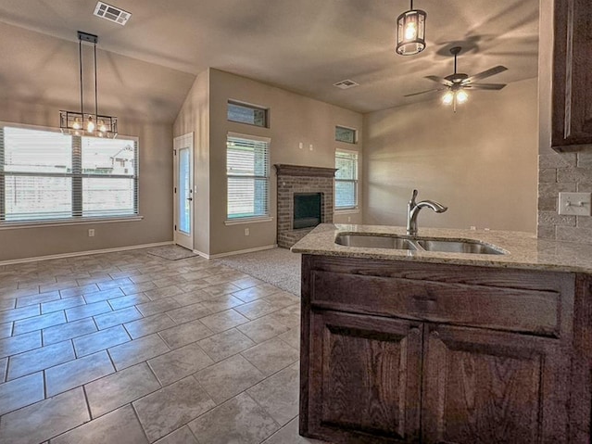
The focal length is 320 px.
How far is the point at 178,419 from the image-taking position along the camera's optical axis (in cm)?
165

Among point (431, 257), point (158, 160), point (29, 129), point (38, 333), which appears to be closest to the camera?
point (431, 257)

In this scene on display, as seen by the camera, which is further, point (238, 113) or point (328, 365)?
point (238, 113)

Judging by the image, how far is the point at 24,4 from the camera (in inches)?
130

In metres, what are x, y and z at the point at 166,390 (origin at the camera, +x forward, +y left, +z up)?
(1.89, 0.78, -1.01)

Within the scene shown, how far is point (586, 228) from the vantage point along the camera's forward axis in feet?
5.28

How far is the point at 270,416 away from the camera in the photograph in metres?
1.69

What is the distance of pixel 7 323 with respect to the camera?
276 centimetres

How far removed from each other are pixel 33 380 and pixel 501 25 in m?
5.52

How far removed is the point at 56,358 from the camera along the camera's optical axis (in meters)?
2.24

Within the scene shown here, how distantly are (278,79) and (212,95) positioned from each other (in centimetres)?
123

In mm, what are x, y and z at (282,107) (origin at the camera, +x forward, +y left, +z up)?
(6187, 272, 2248)

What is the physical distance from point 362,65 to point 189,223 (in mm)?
4038

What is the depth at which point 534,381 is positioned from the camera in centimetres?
121

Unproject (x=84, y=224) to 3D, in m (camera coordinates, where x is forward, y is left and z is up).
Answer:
(5.40, 3.61, -0.05)

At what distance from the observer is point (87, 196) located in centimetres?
545

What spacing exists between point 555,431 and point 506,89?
6.32m

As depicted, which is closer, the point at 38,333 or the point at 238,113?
the point at 38,333

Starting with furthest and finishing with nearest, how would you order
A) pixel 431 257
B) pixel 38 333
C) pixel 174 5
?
pixel 174 5, pixel 38 333, pixel 431 257

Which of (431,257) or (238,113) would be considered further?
(238,113)

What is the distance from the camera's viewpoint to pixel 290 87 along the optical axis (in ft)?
19.9

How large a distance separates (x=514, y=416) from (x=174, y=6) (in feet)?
13.9

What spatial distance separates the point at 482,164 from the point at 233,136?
4827 mm
